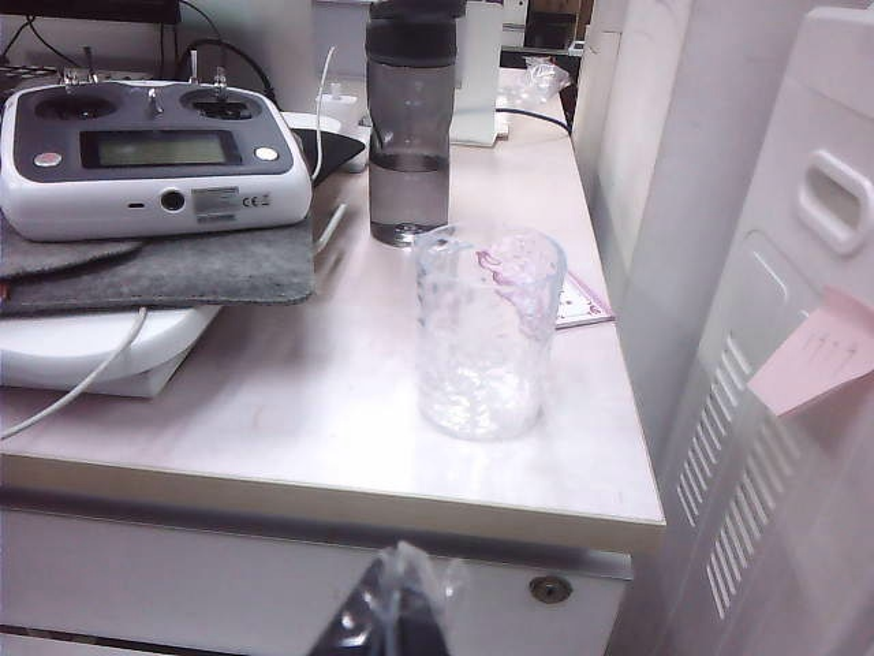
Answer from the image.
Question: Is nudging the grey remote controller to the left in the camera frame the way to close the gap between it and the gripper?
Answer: no

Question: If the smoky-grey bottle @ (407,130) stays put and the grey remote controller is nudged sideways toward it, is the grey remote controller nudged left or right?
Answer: right

